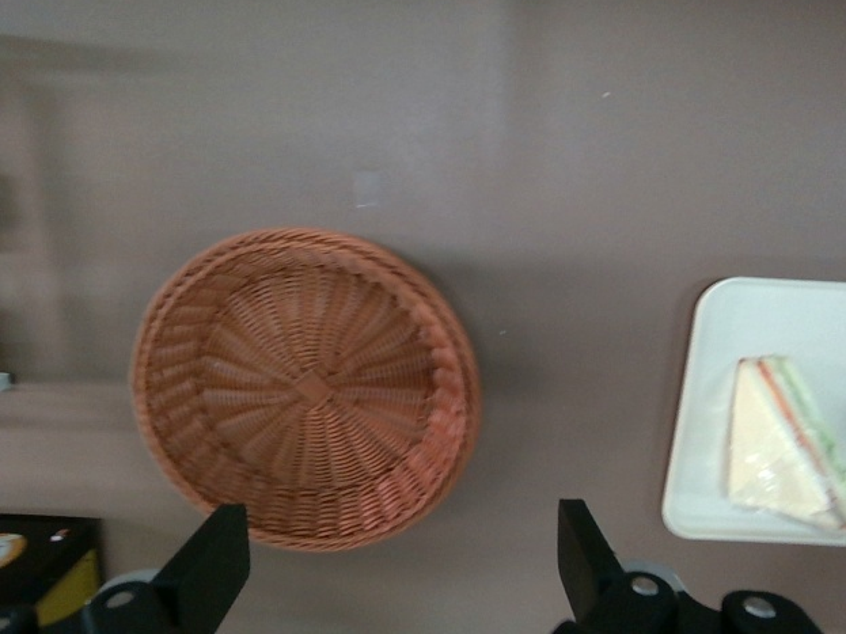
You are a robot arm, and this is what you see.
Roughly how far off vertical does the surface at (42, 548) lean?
Around 3 deg
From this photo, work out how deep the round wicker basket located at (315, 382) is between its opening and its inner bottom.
Around 5.0 cm
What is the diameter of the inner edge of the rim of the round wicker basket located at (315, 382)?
Around 27.5 cm
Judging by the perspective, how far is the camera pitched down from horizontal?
Around 77 deg
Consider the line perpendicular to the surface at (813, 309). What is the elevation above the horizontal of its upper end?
Around 89 deg
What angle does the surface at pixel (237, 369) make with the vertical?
Around 86 deg
